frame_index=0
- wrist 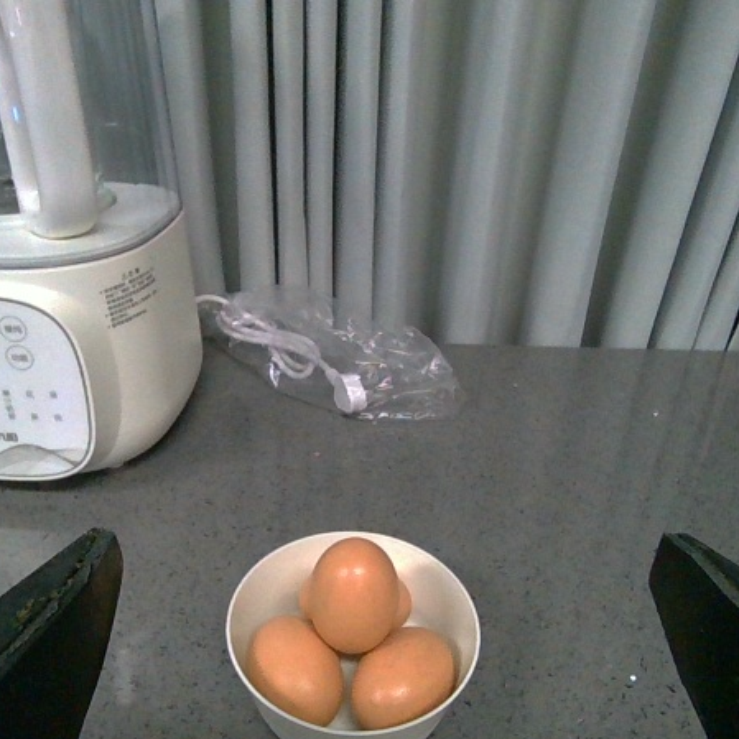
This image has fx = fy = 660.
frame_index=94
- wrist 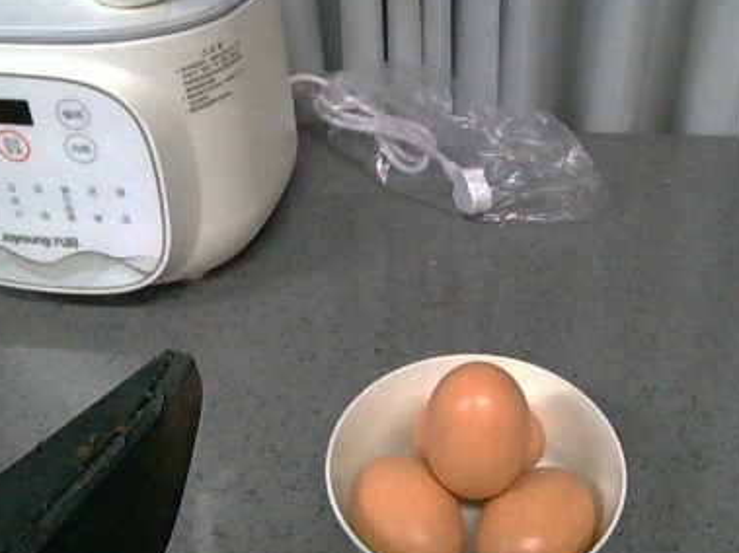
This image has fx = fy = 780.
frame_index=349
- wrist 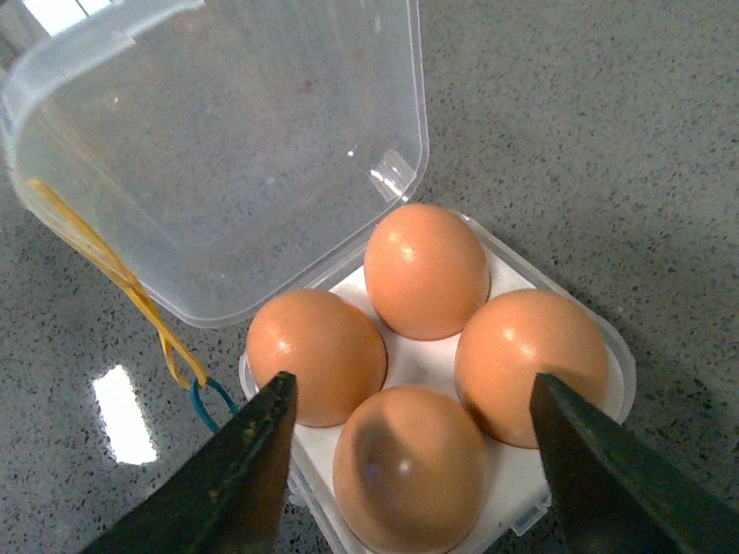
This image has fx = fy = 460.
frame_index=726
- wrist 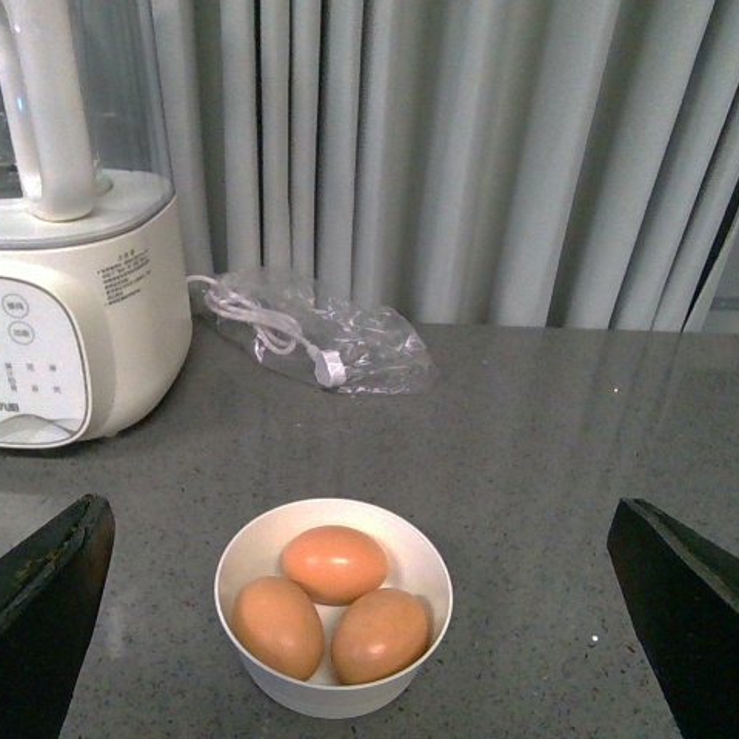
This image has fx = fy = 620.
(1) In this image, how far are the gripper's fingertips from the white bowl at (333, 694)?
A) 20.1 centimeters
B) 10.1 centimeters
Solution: A
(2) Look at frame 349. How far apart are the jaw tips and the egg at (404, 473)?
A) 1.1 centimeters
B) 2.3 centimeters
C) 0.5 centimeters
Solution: B
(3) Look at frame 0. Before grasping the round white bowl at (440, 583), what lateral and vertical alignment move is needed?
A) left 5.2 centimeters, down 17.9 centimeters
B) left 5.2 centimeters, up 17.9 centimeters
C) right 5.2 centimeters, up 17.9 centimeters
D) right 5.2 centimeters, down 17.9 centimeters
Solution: D
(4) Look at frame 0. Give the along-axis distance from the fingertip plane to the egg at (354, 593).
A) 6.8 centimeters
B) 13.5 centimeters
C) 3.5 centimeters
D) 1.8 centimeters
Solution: B
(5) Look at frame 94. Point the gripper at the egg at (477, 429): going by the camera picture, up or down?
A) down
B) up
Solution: A
